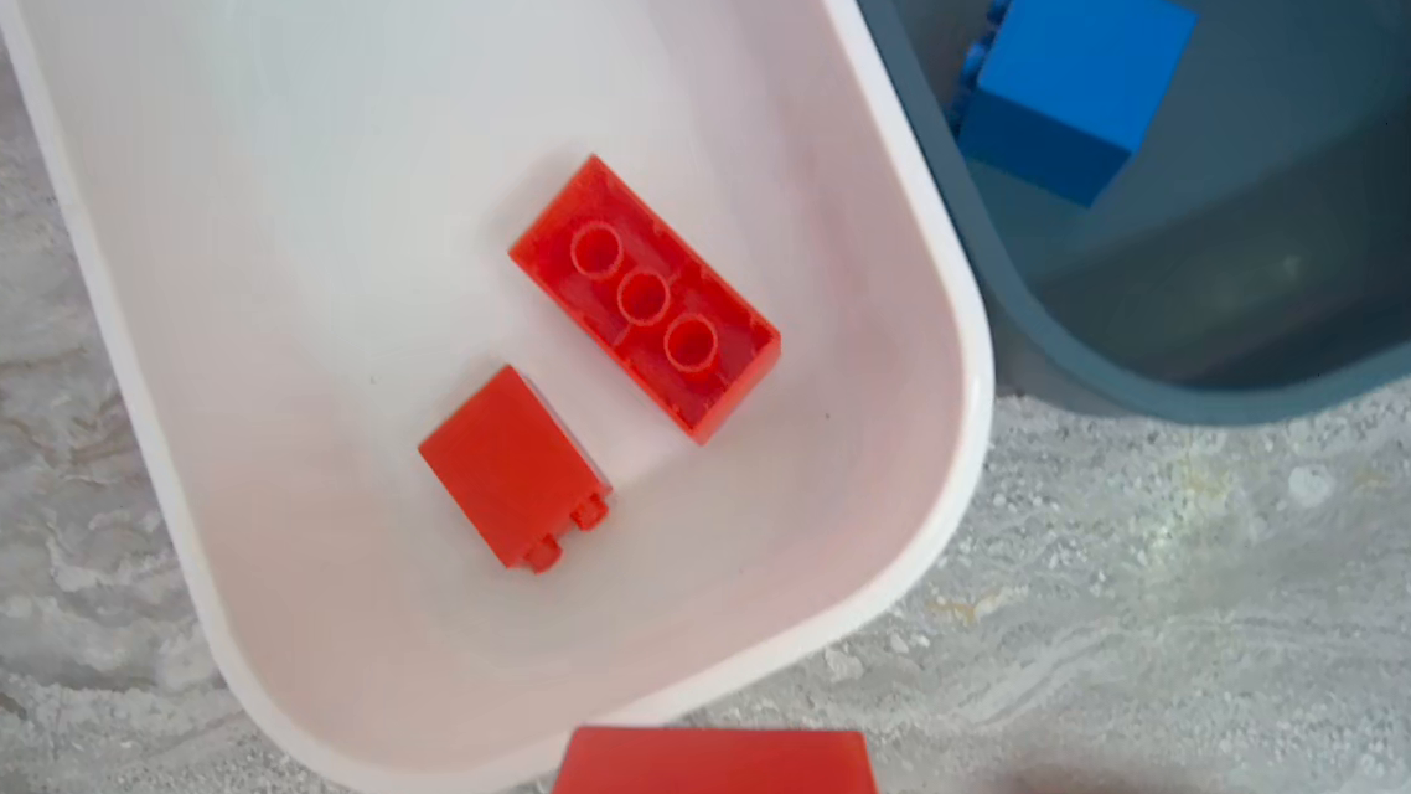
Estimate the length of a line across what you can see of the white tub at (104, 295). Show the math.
Actual span ≈ 16.3 cm
Edge pixels: (102, 334), (881, 68)
Span in pixels = √((881 - 102)² + (334 - 68)²) = 823 px
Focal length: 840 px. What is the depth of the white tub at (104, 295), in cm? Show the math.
Distance from the camera = focal length × actual span / span in pixels = 840 × 16.3 / 823 = 16.6 cm
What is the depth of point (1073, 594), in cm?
21.5
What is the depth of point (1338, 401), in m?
0.149
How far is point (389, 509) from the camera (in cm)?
22.9
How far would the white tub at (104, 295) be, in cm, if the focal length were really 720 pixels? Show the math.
Distance from the camera = focal length × actual span / span in pixels = 720 × 16.3 / 823 = 14.3 cm
